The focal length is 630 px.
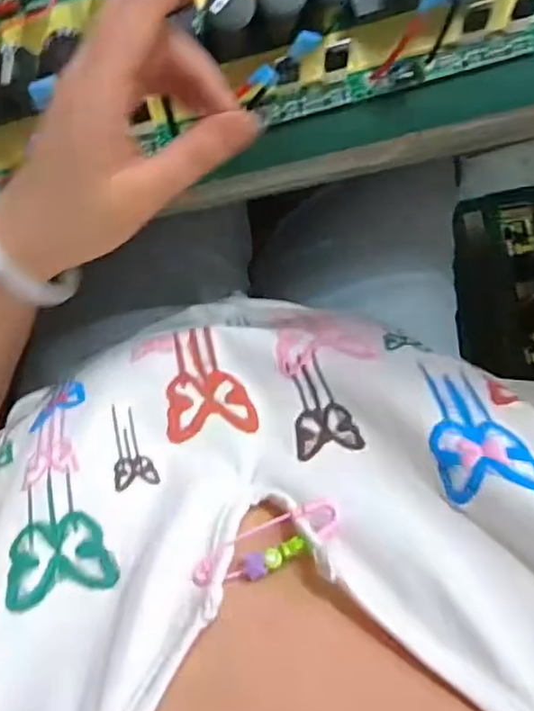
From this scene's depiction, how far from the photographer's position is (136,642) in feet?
0.743

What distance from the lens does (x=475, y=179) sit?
120.5cm

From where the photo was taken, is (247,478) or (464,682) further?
(247,478)

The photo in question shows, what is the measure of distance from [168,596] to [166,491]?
4.1 cm

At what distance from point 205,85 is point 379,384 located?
0.153m

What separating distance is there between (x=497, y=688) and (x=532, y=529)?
50 mm

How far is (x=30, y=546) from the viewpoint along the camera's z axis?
24.1 centimetres

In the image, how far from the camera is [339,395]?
28.7 cm

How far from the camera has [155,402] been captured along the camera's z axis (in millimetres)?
289

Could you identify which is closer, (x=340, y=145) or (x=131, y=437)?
(x=131, y=437)

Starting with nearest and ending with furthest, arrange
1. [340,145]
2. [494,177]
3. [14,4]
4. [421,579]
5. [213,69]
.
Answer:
[421,579]
[213,69]
[14,4]
[340,145]
[494,177]

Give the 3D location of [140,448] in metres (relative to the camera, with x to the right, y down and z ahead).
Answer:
(-0.055, 0.038, 0.276)

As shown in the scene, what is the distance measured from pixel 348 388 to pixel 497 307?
30.10 inches

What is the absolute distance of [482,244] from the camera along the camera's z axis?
0.979 meters

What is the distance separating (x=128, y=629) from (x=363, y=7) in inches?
13.52

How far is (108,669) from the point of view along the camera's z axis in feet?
0.721

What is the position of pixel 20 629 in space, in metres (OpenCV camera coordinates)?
(-0.085, 0.091, 0.226)

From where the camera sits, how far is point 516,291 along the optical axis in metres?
0.948

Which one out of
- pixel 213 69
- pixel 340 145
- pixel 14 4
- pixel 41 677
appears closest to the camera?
pixel 41 677

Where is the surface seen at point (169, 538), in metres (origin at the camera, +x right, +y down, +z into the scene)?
(-0.039, 0.067, 0.255)

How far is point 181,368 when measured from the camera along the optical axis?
301 mm

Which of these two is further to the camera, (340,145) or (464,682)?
(340,145)
